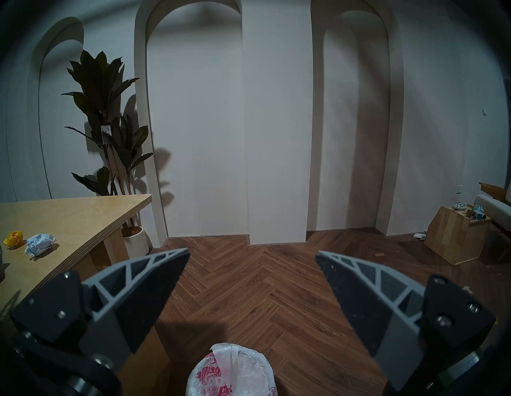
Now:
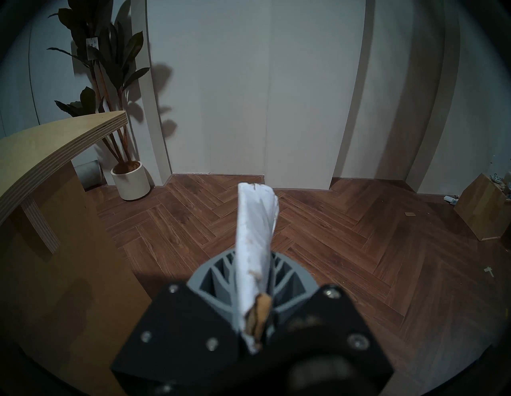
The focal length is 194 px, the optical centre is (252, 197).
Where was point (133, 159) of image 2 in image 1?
[136, 224]
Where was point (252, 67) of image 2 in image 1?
[232, 150]
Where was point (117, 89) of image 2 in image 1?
[126, 168]
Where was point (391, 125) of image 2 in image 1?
[351, 182]
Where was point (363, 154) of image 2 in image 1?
[332, 209]
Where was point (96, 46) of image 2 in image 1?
[109, 133]
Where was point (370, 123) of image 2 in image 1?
[332, 183]
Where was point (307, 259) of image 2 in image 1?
[286, 301]
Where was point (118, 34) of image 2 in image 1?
[127, 125]
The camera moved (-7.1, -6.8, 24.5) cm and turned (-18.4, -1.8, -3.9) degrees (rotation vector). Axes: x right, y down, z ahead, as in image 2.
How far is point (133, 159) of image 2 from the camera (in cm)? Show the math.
In image 1: (136, 224)
Lens distortion: too large to triangulate
Depth by eye ≈ 134.5 cm
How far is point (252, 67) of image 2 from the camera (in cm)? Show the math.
In image 1: (232, 150)
Lens distortion: too large to triangulate
Depth by eye ≈ 116.6 cm
